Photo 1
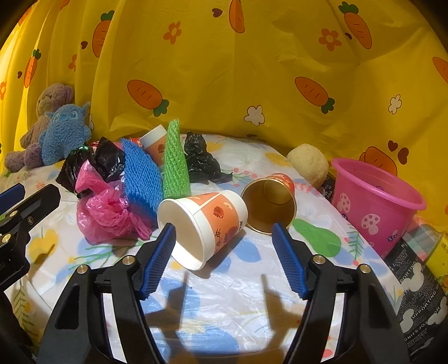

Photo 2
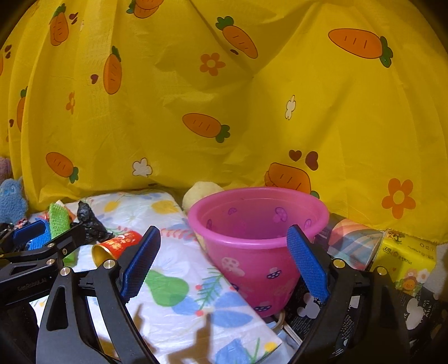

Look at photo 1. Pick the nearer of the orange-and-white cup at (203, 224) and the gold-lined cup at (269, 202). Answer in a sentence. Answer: The orange-and-white cup is in front.
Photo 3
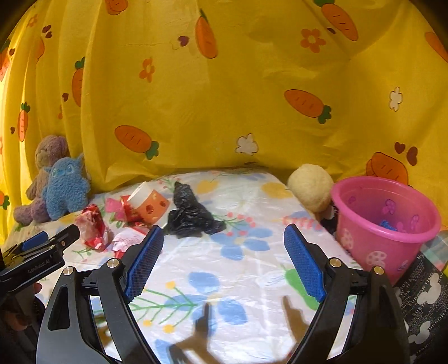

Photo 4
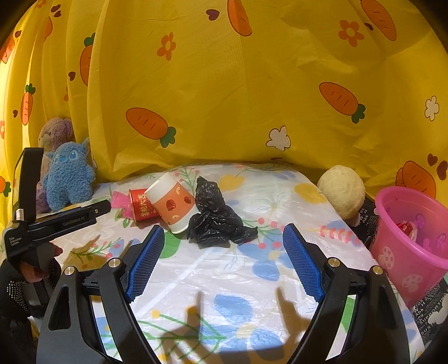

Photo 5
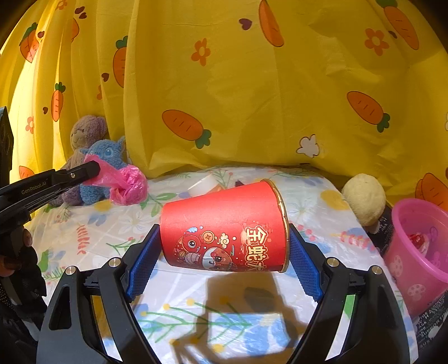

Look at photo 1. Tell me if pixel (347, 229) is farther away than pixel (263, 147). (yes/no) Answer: No.
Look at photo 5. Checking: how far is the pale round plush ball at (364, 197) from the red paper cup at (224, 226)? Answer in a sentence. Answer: It's about 16.0 inches.
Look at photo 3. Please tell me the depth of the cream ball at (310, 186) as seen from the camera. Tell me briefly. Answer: Looks like 16.1 inches.
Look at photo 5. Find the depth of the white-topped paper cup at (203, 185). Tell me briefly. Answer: Looks like 11.2 inches.
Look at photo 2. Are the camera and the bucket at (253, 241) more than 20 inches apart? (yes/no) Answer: No.
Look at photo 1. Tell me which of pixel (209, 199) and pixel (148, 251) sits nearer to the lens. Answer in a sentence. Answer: It's pixel (148, 251).
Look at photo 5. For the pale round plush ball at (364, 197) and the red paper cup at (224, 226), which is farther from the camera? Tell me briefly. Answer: Farther: the pale round plush ball
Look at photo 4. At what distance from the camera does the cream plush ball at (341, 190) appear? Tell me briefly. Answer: About 13.3 inches from the camera.
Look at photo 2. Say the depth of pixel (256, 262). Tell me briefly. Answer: About 8.2 inches from the camera.
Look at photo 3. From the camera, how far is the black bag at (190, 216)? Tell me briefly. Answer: 11.9 inches or so.
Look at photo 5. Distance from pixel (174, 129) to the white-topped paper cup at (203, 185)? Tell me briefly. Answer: Roughly 11.6 inches.
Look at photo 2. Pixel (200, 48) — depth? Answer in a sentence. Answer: That's 16.8 inches.
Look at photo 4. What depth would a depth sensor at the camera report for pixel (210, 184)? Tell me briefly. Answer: About 10.4 inches.
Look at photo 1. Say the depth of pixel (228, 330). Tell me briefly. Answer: Approximately 4.1 inches.
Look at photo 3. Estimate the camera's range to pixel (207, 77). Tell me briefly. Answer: Close to 13.6 inches.
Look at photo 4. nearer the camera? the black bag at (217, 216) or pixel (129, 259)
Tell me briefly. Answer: Going with pixel (129, 259).
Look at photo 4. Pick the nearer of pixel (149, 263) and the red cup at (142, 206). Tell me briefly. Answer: Closer: pixel (149, 263)
